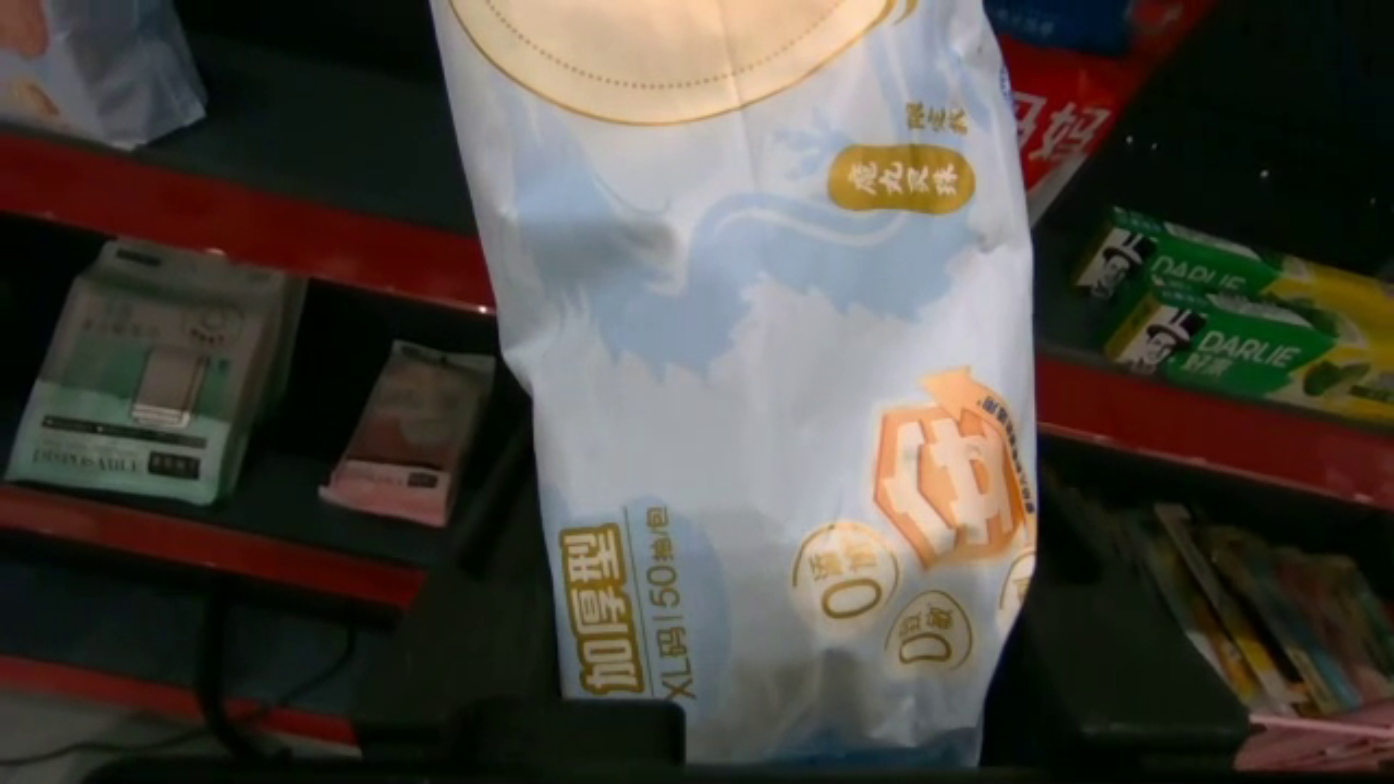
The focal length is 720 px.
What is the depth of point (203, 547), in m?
0.727
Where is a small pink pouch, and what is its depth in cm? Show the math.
Pixel: (414, 425)
Edges: (362, 413), (469, 449)
Apparent size = √((469 - 362)² + (449 - 413)²) = 113 px
Physical size ≈ 12.1 cm
Distance = focal length · physical size / apparent size = 720 · 12.1 / 113 = 77.1 cm
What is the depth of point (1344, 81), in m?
0.550
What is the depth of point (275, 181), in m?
0.366
